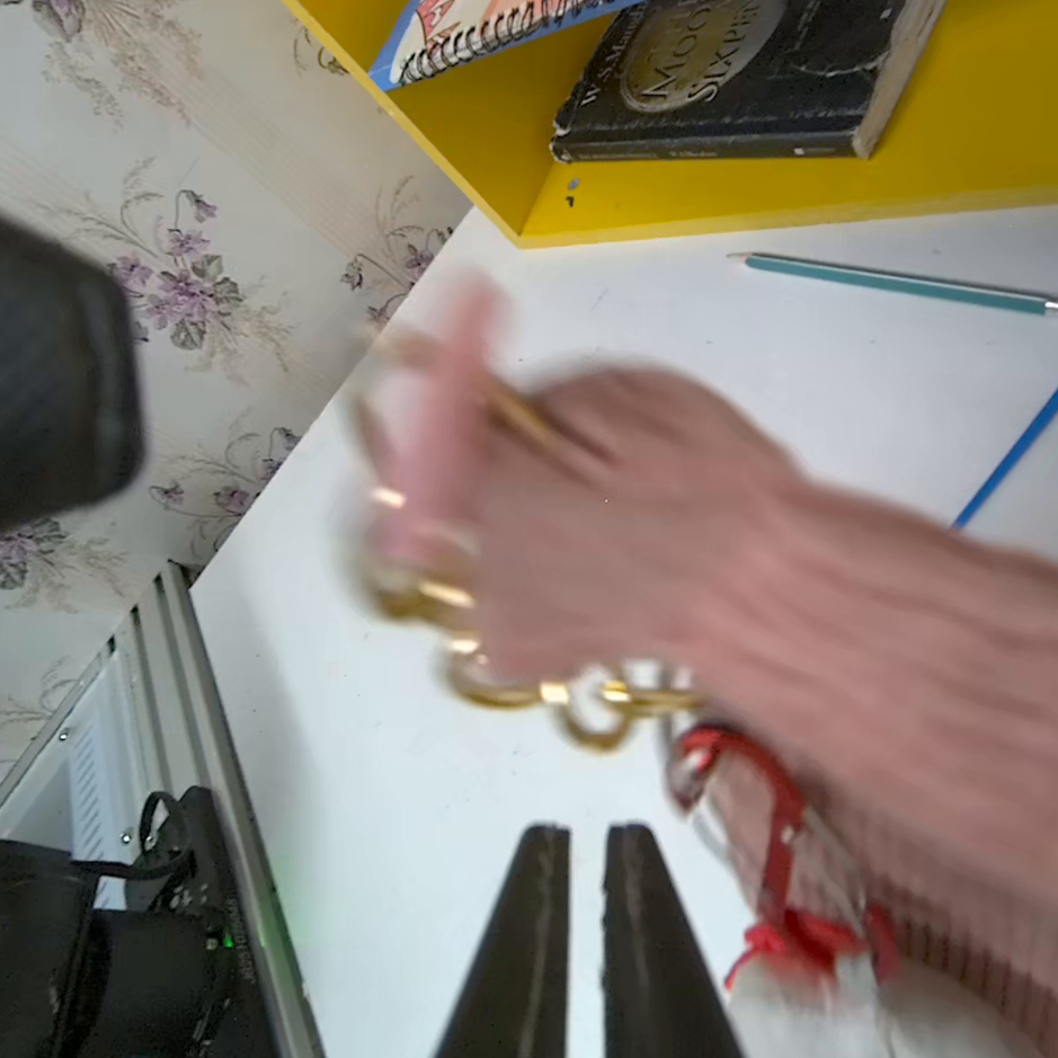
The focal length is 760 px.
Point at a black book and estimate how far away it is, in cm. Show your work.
Location: (761, 62)
Edges: (552, 150), (938, 14)
Apparent size = √((938 - 552)² + (150 - 14)²) = 409 px
Physical size ≈ 22.2 cm
Distance = focal length · physical size / apparent size = 760 · 22.2 / 409 = 41.3 cm
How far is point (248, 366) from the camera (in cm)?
59.3
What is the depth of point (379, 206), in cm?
59.8
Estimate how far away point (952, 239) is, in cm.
32.0
